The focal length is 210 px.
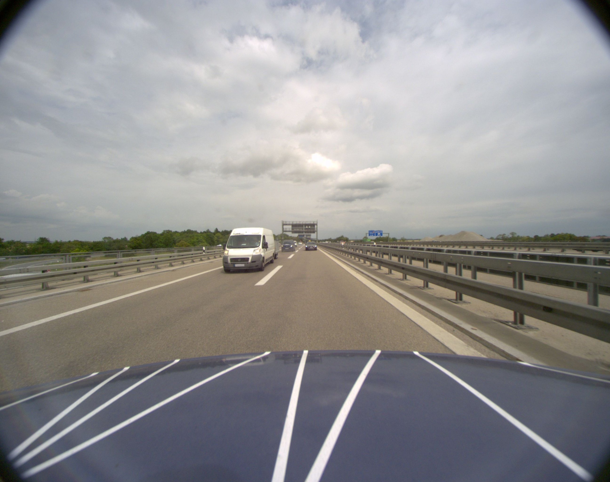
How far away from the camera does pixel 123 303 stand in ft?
20.5

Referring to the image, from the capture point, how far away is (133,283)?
947 cm

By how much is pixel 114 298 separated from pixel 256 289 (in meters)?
4.45

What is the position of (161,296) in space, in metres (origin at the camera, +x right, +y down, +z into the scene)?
(-4.66, 1.71, 6.90)

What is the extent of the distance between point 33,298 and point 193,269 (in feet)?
24.2

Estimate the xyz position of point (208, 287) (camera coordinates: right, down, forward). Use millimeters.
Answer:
(-3736, 1666, 8202)

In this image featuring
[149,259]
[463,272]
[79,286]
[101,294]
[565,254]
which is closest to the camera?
[463,272]

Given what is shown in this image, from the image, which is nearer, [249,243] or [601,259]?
[249,243]

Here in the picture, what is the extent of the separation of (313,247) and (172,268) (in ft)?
82.3

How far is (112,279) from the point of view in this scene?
32.3 ft

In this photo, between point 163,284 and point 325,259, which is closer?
point 163,284

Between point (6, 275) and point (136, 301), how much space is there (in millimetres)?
3815

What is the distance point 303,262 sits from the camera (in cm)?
1664

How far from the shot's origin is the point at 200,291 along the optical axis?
24.4ft

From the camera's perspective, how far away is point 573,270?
416 cm

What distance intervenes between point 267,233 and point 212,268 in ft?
14.2

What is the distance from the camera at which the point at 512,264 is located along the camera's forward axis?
540cm

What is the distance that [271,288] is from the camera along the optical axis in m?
7.60

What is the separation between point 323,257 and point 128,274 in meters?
14.5

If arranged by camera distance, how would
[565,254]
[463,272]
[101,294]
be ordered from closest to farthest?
[463,272] < [101,294] < [565,254]

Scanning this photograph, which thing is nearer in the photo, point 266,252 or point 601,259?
point 266,252

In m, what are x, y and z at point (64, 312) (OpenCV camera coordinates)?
(-6.29, 1.78, 5.56)

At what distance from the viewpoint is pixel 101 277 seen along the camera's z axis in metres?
10.3
